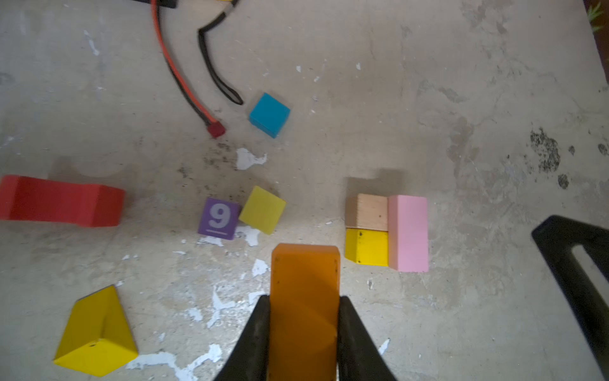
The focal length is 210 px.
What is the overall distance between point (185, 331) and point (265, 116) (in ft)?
0.623

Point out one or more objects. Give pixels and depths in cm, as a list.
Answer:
- orange block [304,280]: 8.7 cm
- teal cube [270,114]: 20.6 cm
- yellow wedge [95,332]: 15.0 cm
- tan block [367,211]: 19.4 cm
- red arch [62,201]: 16.7 cm
- yellow block [366,247]: 19.0 cm

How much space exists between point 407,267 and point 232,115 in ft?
0.683

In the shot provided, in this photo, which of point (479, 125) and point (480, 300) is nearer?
point (480, 300)

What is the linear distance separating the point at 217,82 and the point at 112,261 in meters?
0.174

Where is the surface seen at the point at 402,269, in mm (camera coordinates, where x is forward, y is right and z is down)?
(178, 82, 63)

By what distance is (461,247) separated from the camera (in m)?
0.241

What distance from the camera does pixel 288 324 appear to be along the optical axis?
86mm

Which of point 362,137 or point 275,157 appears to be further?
point 362,137

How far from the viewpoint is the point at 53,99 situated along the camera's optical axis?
0.615ft

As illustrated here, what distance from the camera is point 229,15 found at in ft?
0.751

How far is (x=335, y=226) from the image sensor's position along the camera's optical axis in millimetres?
218

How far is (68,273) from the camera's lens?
0.172m

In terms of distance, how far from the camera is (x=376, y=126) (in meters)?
0.243

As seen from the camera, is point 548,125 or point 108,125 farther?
point 548,125

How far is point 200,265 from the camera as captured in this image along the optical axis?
0.623ft

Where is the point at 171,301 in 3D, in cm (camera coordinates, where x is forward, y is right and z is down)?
(18.2, -11.3, 9.0)

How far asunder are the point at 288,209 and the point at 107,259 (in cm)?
15.7
